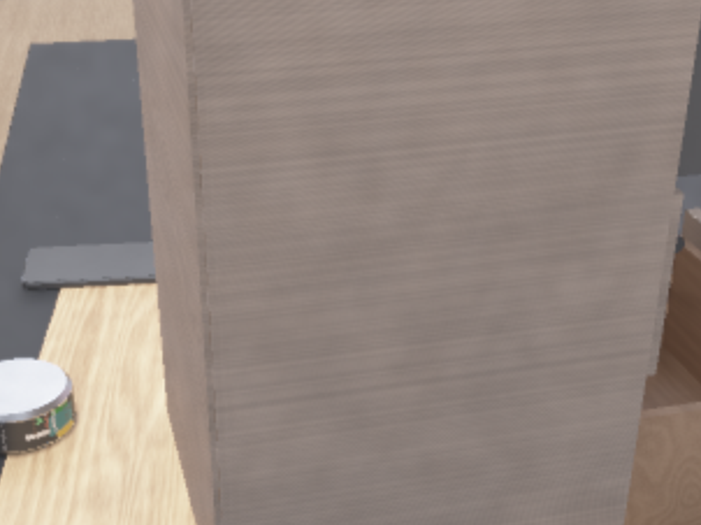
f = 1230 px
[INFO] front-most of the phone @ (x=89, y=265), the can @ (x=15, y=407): The can
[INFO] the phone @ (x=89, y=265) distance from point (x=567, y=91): 62.6 cm
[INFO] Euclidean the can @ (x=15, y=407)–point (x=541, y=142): 44.5 cm
